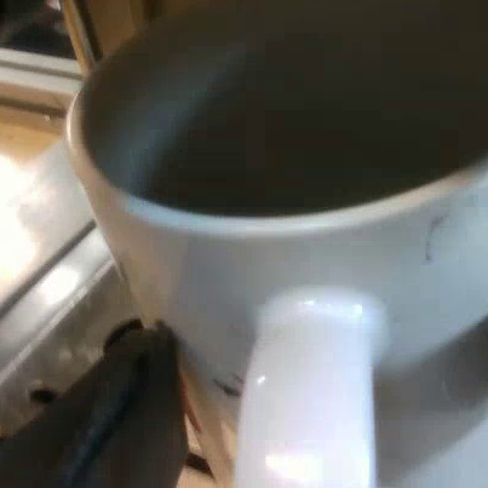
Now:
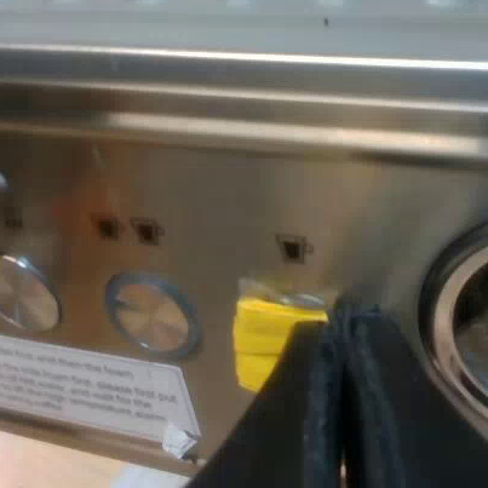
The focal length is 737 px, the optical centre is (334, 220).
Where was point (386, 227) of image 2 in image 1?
out of view
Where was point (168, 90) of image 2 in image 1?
out of view
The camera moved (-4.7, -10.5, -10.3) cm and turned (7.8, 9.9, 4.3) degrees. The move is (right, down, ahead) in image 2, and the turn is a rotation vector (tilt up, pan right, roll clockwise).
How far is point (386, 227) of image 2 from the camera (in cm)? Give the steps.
Same point in image 1: out of view, so can't triangulate
Depth by eye ≈ 13.6 cm
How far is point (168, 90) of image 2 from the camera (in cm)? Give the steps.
Same point in image 1: out of view, so can't triangulate
Depth by eye ≈ 13.8 cm
